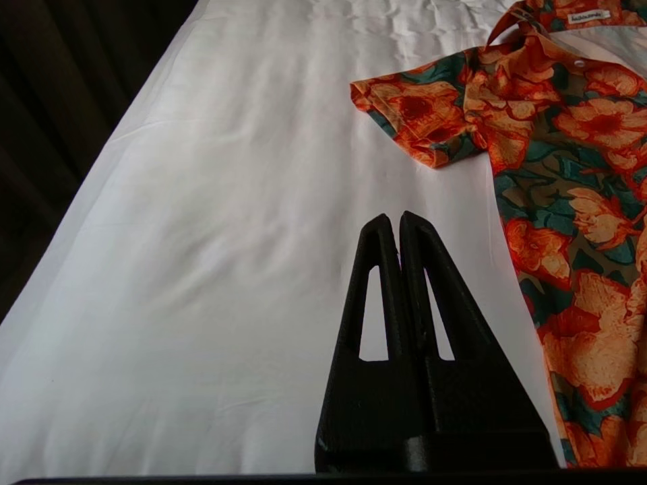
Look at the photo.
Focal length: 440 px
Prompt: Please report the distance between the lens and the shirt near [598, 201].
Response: 0.359 metres or so.

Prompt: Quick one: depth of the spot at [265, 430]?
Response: Its depth is about 0.254 metres.

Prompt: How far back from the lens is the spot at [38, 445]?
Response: Roughly 0.246 metres from the viewpoint.

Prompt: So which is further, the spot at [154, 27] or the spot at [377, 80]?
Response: The spot at [154, 27] is farther.

